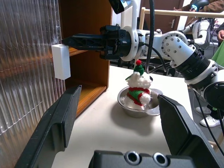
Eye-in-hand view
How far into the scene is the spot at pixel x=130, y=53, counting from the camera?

Approximately 26.3 centimetres

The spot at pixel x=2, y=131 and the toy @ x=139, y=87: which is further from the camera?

The toy @ x=139, y=87

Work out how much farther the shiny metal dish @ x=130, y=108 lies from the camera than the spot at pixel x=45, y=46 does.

Approximately 14.8 centimetres

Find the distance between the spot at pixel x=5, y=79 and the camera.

Approximately 16.1 centimetres

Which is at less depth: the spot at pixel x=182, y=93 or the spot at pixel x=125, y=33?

The spot at pixel x=125, y=33

